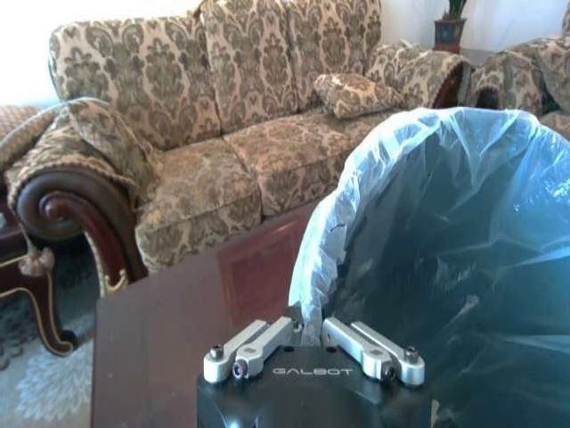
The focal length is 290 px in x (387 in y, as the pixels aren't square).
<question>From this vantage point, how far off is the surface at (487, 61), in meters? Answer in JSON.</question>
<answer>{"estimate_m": 1.62}</answer>
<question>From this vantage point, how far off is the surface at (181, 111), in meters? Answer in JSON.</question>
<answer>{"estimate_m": 1.57}</answer>
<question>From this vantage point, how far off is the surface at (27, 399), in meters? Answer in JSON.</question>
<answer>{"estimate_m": 1.13}</answer>
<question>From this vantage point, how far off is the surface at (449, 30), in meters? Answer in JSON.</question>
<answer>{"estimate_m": 2.52}</answer>
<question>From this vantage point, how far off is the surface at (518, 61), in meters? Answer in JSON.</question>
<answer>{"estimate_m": 1.54}</answer>
